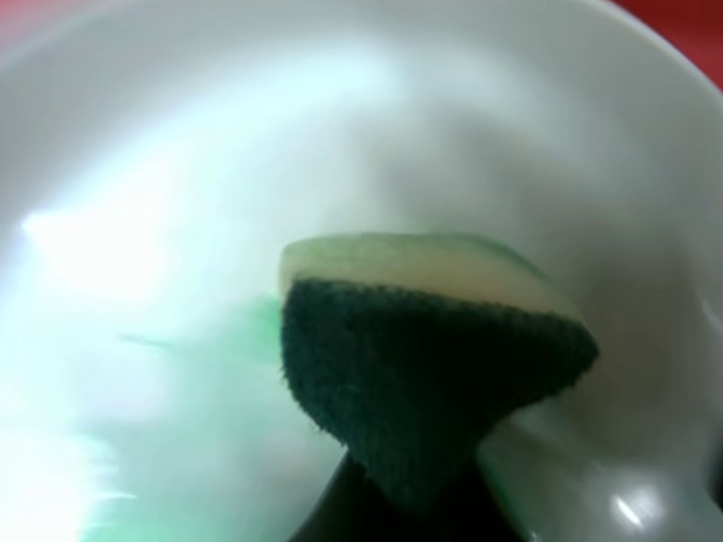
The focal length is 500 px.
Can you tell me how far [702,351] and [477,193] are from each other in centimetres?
6.1

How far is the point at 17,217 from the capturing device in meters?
0.085

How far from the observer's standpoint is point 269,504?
0.322 ft

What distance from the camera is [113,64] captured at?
84 mm

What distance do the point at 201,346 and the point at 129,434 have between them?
0.067 ft

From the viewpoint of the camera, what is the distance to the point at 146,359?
0.303 feet

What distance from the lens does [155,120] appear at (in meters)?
0.086

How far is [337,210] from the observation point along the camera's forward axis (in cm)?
9.1

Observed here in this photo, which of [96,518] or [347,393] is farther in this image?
[96,518]

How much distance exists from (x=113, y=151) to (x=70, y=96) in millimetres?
10

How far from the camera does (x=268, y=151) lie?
88 mm

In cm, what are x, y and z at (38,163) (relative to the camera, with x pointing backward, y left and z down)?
(-8.5, 5.2, -1.7)

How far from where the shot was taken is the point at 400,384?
0.074 metres

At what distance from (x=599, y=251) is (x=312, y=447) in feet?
0.229

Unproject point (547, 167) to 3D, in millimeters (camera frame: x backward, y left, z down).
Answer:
(-94, -37, -20)

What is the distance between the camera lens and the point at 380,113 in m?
0.090

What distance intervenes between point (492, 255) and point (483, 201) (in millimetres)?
11

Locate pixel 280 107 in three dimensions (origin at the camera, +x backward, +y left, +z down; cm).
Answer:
(-8.7, 1.4, -2.8)

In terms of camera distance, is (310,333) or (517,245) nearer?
(310,333)
